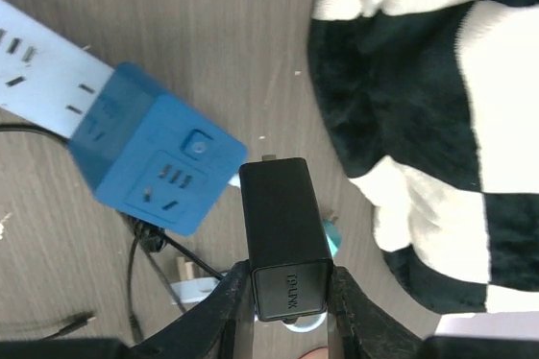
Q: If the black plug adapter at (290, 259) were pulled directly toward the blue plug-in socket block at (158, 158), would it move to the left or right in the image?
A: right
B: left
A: B
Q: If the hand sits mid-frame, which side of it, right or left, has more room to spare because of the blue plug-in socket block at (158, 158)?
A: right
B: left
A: A
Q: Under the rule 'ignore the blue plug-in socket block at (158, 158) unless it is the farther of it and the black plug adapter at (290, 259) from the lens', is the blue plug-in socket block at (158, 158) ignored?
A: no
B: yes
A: A
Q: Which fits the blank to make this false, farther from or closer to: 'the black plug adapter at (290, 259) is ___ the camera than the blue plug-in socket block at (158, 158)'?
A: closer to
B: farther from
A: B
